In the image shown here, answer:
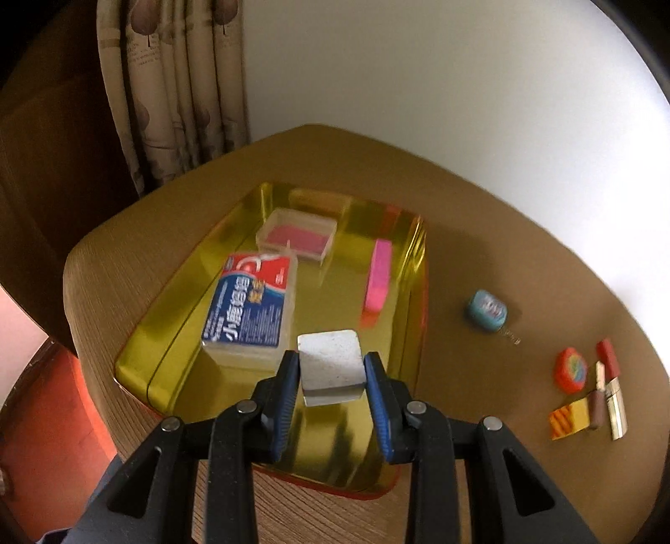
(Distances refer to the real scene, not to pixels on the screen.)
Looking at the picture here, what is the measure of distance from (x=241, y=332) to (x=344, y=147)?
17.49 inches

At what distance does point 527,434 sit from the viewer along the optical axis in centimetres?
15.8

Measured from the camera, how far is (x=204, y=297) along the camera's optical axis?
228 millimetres

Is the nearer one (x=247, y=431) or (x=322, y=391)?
(x=247, y=431)

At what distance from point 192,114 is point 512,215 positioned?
916 mm

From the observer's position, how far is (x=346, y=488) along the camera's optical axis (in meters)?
0.138

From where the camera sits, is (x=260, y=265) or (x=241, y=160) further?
(x=241, y=160)

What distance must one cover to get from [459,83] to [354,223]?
0.363m

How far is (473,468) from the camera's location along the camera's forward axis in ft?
0.184

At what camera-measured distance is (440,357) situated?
21.1 centimetres

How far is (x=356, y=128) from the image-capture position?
0.519 metres

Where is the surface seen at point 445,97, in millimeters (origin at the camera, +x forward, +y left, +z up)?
(352, -212, 352)

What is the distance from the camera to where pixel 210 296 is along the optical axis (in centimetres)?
22.8

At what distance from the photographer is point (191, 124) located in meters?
0.608

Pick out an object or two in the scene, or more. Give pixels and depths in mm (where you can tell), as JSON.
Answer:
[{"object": "gold-lined tin", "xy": [415, 251]}, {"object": "table", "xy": [481, 209], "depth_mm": 376}, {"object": "white block", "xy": [331, 367], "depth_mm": 117}, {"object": "toothpick box", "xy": [251, 309], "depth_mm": 182}]

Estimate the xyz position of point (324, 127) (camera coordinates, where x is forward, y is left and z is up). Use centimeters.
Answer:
(55.0, 2.2, 38.9)

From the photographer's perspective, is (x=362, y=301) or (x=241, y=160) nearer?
(x=362, y=301)

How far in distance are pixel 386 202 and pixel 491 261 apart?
17.2 cm
